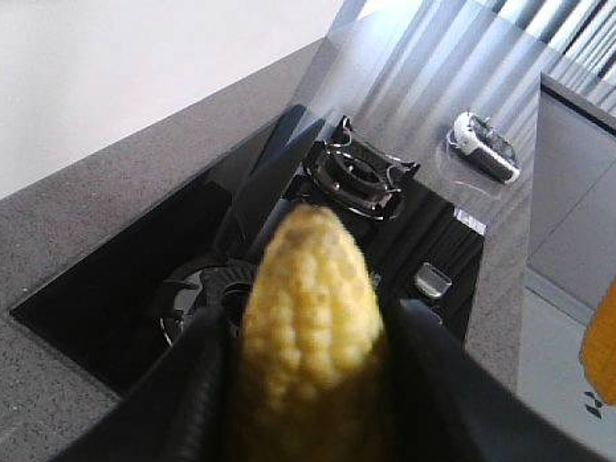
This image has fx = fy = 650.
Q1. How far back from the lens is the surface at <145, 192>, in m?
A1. The surface at <145, 192> sits about 0.768 m away.

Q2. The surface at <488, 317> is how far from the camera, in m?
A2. Maybe 0.925 m.

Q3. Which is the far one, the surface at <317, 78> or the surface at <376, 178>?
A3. Probably the surface at <317, 78>.

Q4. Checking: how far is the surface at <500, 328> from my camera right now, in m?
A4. The surface at <500, 328> sits about 0.916 m away.

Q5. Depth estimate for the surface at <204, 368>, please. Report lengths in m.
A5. 0.095 m or so.

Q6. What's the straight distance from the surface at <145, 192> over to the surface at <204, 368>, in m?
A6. I'd say 0.698 m.

